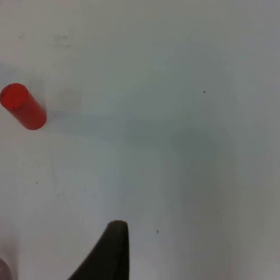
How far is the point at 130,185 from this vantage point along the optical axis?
38.2 centimetres

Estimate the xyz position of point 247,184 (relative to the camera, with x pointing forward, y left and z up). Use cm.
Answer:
(37.6, -11.3, -4.7)

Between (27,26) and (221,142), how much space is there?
286 millimetres

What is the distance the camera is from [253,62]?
429 mm

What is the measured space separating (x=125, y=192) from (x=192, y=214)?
0.075m

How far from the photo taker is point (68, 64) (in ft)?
1.448

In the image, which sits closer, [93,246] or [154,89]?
[93,246]

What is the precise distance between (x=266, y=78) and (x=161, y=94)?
4.92 inches

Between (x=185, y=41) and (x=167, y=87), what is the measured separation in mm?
68

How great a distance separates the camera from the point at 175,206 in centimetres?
37.2

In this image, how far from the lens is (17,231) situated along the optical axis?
371 millimetres

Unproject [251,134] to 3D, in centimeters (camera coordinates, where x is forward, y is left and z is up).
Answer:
(39.6, -12.4, 0.6)

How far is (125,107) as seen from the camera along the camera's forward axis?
0.417 m

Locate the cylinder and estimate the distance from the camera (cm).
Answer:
(23, 106), 36.1 cm

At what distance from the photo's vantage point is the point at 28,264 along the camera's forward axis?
359mm

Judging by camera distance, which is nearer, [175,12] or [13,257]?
[13,257]

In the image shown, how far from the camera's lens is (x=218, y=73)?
0.426m

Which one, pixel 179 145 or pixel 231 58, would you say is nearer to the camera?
pixel 179 145
